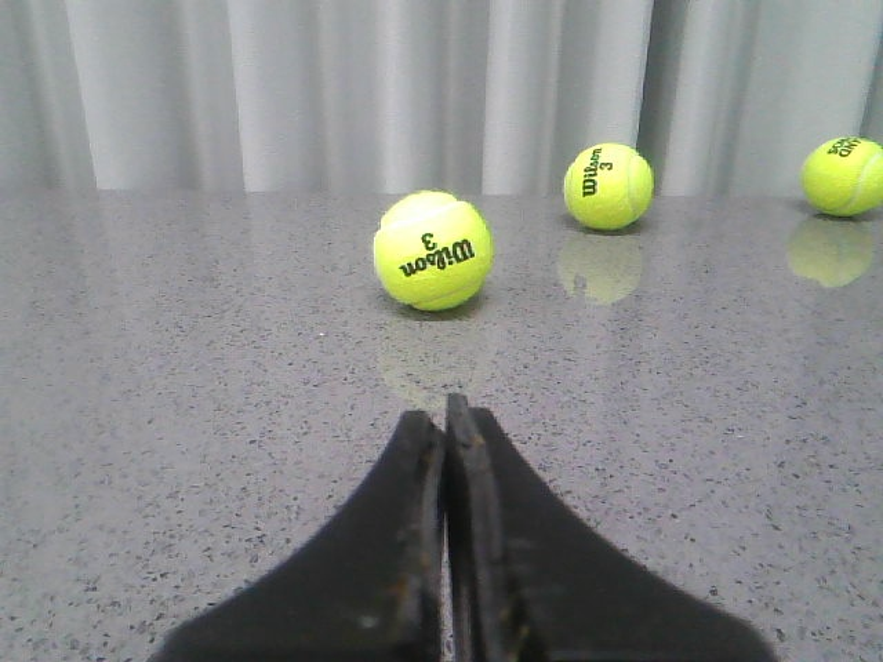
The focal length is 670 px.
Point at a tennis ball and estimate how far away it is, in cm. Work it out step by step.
Pixel: (433, 244)
Endpoints: (374, 250), (493, 250)
Apparent span = 493 − 374 = 119 px
Actual span ≈ 6.6 cm
Depth = focal length × actual span ÷ apparent span = 670 × 6.6 ÷ 119 = 37.2 cm
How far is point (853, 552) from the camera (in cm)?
21.9
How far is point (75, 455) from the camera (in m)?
0.26
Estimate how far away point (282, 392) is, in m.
0.31
